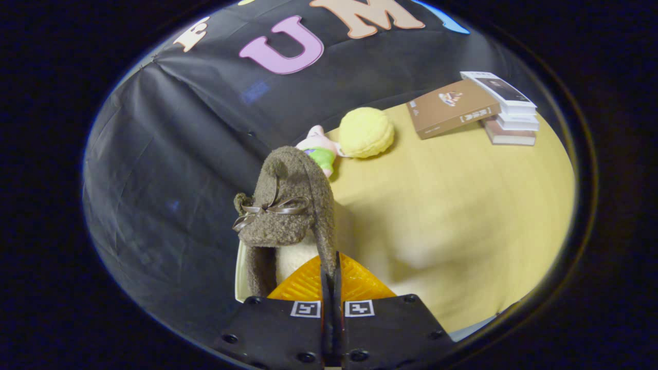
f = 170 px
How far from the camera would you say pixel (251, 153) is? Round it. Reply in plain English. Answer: It's about 0.77 m away.
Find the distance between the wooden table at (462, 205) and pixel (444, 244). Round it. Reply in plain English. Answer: ~0.10 m
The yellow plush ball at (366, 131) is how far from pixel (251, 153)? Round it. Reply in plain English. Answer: Roughly 0.63 m.
